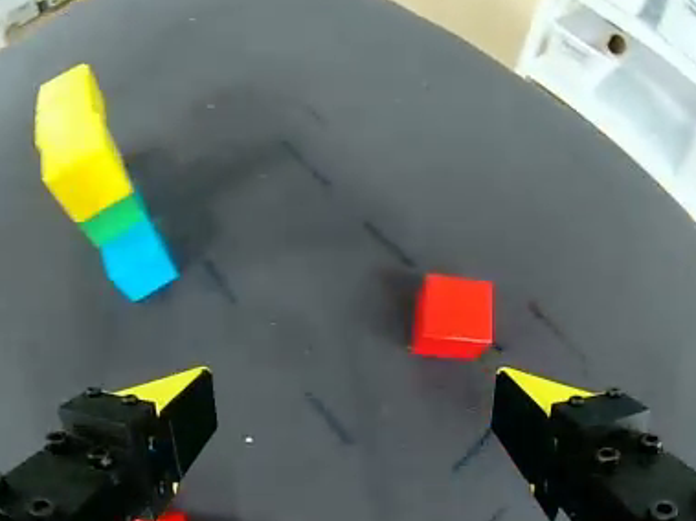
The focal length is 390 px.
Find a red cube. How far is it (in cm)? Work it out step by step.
Pixel: (454, 318)
Opposite edges: (416, 313), (495, 323)
Apparent size = √((495 - 416)² + (323 - 313)²) = 80 px
Actual size ≈ 3.5 cm
Depth = focal length · actual size / apparent size = 390 · 3.5 / 80 = 17.1 cm
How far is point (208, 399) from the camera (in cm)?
9.7
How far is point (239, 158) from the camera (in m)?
0.24
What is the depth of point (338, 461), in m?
0.15
